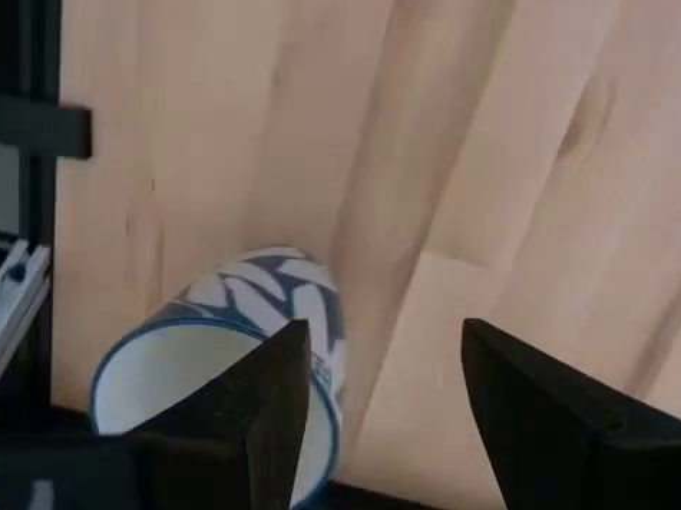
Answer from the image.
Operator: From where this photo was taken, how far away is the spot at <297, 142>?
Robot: Approximately 8.9 inches.
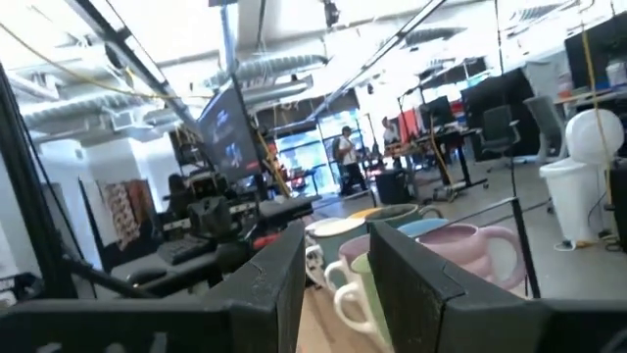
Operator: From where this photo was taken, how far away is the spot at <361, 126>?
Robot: Approximately 203.6 inches.
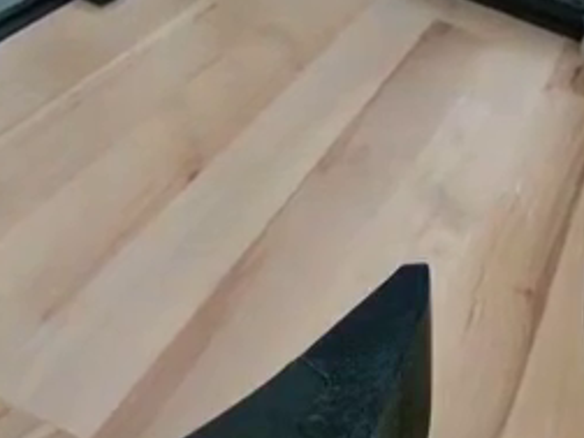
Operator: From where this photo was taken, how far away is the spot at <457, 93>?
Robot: Approximately 18.4 inches.
